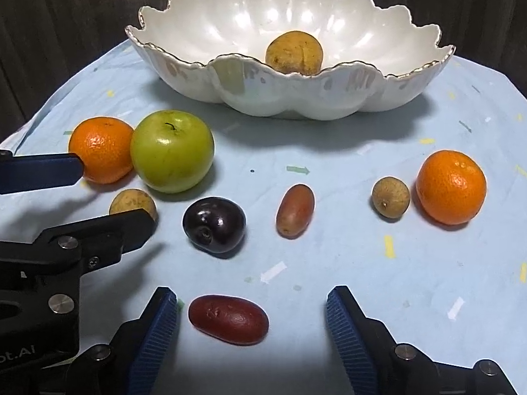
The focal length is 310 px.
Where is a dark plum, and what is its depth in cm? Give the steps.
Position in the image: (214, 224)
Opposite edges: (193, 202), (237, 246)
Span in the image = √((237 - 193)² + (246 - 202)²) = 62 px
Actual span ≈ 2.9 cm
Depth = focal length · actual span / span in the image = 310 · 2.9 / 62 = 14.5 cm
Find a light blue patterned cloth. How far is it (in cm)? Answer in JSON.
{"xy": [469, 317], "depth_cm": 11.7}
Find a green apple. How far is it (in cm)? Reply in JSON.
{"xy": [172, 150], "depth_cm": 14.8}
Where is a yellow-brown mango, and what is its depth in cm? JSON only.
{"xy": [293, 52], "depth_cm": 21.8}
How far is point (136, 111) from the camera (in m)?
0.234
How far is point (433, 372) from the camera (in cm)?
6.4
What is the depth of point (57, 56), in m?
0.421
